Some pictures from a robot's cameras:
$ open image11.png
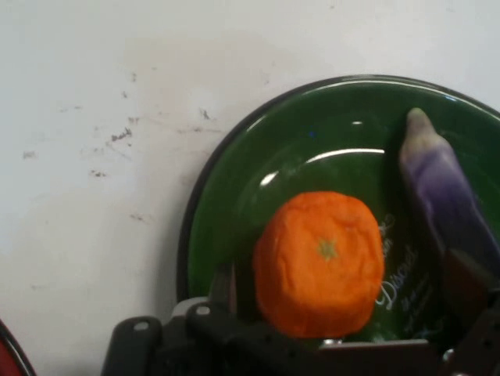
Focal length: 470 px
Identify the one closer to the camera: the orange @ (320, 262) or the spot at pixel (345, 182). The orange @ (320, 262)
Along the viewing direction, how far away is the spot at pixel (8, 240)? 23.0 centimetres
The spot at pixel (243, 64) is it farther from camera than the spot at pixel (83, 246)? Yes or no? Yes
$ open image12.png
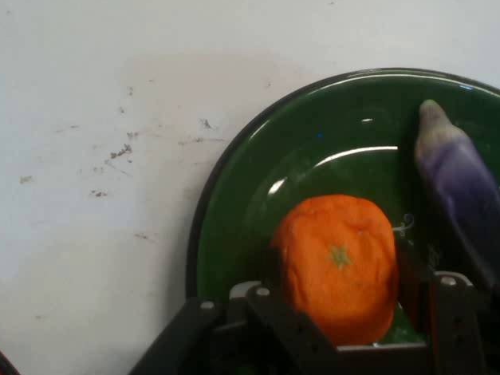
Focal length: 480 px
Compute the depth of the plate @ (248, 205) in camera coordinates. 23.8 centimetres
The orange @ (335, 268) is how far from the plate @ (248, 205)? 8.1 centimetres
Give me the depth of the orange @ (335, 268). 16.5 centimetres
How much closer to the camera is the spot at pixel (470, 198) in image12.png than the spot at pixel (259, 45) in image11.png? 7.7 centimetres
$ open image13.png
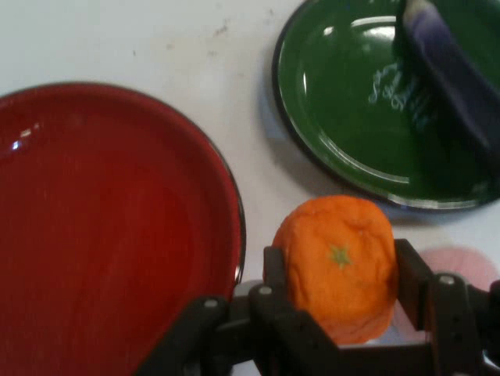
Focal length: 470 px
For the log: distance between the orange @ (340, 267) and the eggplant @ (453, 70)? 25.9 centimetres
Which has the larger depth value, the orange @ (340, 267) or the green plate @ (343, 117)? The green plate
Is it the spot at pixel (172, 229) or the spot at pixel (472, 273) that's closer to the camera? The spot at pixel (472, 273)
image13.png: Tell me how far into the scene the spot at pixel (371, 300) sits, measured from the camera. 16.1 centimetres
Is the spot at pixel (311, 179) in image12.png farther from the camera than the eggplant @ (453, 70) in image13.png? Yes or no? No
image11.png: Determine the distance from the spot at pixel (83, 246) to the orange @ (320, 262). 11.8 centimetres
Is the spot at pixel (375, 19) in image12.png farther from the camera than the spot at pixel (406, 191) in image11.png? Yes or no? Yes
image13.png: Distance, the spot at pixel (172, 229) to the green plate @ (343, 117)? 16.4 centimetres
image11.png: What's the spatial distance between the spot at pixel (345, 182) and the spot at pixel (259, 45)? 10.9 centimetres
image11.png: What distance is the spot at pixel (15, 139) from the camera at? 25.3 centimetres
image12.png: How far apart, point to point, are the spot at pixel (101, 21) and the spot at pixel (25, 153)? 9.8 centimetres
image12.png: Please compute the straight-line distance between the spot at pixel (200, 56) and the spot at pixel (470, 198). 17.0 centimetres
